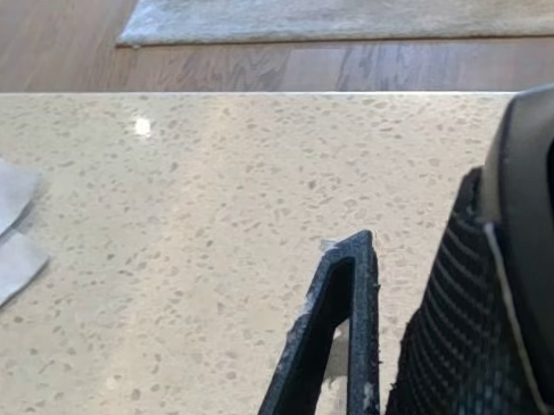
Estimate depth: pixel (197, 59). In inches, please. Estimated at 75 in.
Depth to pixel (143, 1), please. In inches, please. Maybe 83 in.
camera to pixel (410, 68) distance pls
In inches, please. Looks like 66 in.
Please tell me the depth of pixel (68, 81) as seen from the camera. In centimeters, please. Pixel (68, 81) sits about 197 cm away.
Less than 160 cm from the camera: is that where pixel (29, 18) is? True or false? False.
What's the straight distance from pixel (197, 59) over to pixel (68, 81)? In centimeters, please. Roughly 33 cm.
